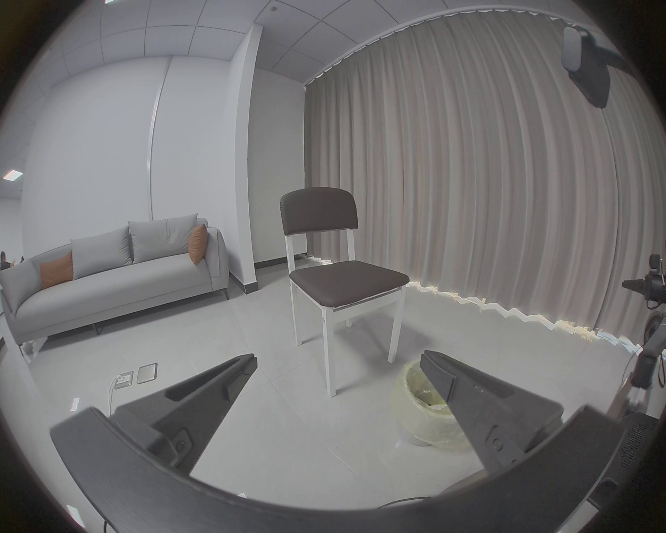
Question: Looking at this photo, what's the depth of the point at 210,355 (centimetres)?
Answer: 79.2 centimetres

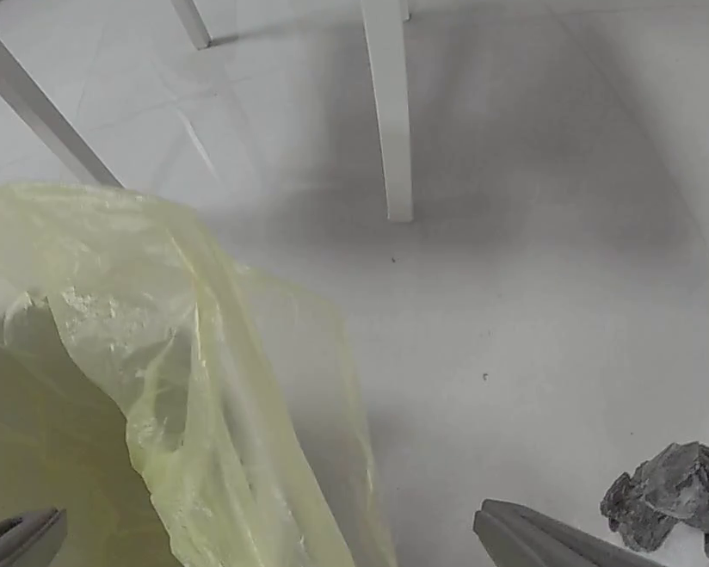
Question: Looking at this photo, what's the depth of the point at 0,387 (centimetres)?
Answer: 18.7 centimetres

